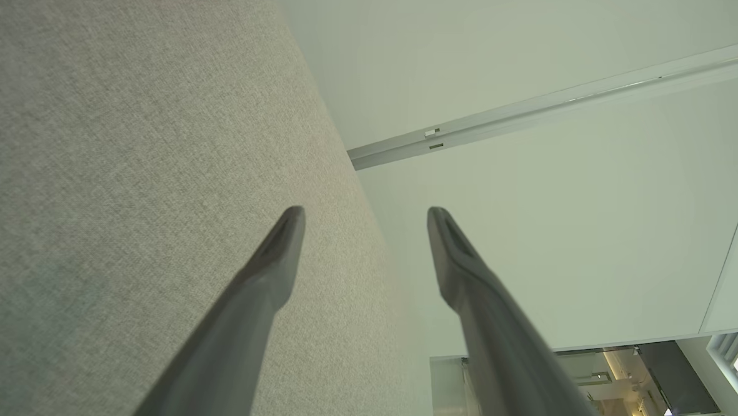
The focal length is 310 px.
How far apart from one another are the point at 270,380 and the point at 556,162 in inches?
25.49

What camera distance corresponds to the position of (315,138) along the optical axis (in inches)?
14.61

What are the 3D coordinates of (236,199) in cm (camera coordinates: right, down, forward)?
(-9.3, -0.6, 21.2)

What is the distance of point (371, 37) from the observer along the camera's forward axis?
1.782 ft

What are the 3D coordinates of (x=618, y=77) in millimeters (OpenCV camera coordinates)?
(438, -228, 535)

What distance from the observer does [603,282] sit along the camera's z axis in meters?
0.750

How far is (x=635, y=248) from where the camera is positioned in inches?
27.40

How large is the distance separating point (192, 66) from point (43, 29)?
0.085 meters

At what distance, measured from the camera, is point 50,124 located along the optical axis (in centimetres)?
11.6

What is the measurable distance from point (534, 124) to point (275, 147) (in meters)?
0.530

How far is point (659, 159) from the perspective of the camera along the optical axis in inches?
23.41

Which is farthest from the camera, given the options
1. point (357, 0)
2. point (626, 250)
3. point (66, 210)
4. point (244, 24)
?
point (626, 250)

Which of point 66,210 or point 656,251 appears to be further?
point 656,251

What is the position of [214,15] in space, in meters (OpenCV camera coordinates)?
(-0.124, -0.154, 0.232)

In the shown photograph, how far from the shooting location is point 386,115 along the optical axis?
0.635 meters

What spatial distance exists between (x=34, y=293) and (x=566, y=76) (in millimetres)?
701

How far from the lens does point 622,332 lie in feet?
2.686

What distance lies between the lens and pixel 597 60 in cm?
52.3

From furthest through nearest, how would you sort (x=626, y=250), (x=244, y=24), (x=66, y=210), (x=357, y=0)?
1. (x=626, y=250)
2. (x=357, y=0)
3. (x=244, y=24)
4. (x=66, y=210)

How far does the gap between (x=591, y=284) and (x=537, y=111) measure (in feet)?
1.513

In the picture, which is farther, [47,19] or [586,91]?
[586,91]

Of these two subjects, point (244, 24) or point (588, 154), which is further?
point (588, 154)

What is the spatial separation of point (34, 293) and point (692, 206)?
964 mm
